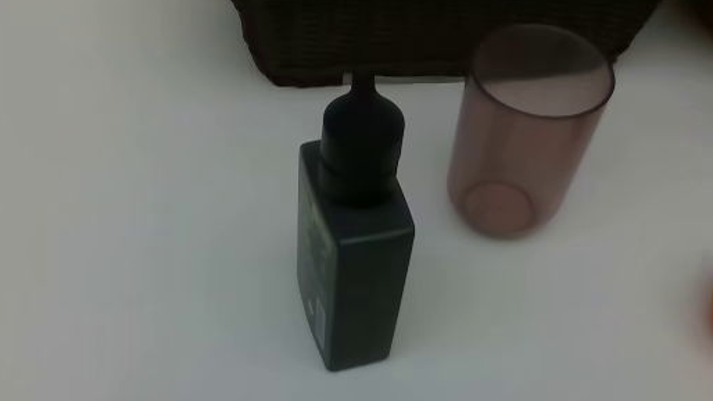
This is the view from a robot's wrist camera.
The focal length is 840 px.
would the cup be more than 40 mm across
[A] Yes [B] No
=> [A] Yes
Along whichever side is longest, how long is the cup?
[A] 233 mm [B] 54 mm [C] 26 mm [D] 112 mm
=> [D] 112 mm
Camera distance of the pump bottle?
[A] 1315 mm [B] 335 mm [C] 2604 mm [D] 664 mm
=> [B] 335 mm
